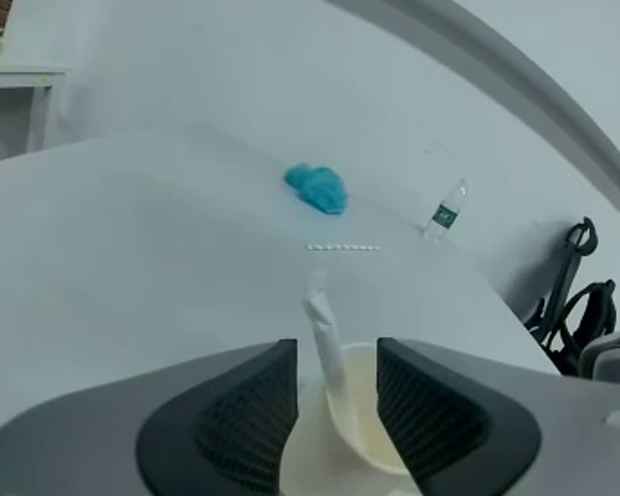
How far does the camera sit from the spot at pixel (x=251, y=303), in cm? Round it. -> About 29cm.
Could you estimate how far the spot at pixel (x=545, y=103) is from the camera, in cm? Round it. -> About 78cm.
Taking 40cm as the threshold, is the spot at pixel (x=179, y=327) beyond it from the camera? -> No.
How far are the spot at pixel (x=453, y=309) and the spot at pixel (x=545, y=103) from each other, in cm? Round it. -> About 102cm.
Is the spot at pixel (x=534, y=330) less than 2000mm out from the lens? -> Yes.
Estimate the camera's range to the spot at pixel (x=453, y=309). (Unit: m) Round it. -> About 0.48m.
